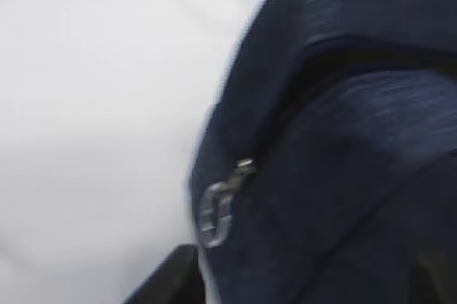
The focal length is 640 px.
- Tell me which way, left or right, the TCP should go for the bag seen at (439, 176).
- right
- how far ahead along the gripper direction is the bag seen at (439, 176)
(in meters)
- 0.091 meters
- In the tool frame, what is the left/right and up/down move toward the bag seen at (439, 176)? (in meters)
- 0.047 meters right / 0.023 meters down
